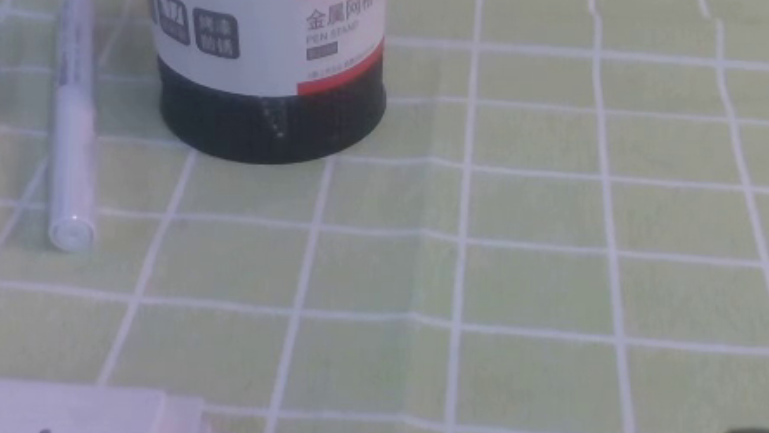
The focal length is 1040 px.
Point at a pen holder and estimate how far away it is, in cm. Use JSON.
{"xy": [265, 30], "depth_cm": 32.6}
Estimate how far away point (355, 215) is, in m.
0.341
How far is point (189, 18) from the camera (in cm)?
32.9
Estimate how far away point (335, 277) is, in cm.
31.9
